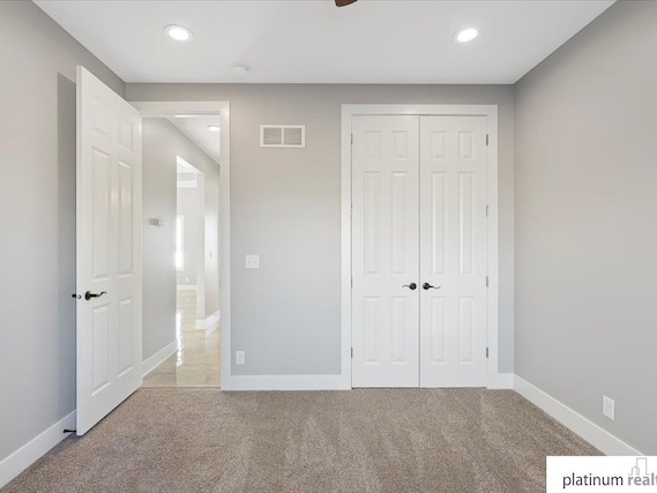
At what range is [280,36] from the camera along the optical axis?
2.26 metres

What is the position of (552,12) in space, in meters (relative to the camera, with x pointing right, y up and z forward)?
(1.37, 1.44, 2.06)

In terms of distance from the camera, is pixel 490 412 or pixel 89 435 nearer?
pixel 89 435

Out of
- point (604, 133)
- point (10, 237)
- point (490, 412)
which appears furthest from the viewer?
point (490, 412)

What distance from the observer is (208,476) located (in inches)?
72.1

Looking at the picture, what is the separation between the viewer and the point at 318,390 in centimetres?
291

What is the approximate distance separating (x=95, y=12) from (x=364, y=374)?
130 inches

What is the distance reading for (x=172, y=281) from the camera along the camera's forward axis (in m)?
3.98

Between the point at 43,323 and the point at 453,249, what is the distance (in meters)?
3.10

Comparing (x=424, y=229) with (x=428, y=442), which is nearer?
(x=428, y=442)

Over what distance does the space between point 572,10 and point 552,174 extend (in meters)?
1.04

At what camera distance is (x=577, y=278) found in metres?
2.32

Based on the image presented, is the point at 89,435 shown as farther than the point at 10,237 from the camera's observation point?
Yes

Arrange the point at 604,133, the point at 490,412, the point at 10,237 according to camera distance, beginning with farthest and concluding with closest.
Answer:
the point at 490,412, the point at 604,133, the point at 10,237

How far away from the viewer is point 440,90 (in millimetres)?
2989

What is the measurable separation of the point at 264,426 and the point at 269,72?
2755 millimetres

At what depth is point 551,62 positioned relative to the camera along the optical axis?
2.54 metres

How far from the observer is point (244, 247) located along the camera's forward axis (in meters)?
2.93

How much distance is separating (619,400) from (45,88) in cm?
398

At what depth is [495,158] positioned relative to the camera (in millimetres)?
3006

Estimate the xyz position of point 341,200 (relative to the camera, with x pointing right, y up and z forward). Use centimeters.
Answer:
(11, 41, 296)

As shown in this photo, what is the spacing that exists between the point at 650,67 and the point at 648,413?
1.86m

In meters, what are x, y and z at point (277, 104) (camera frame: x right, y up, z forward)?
(-0.46, 1.27, 2.93)
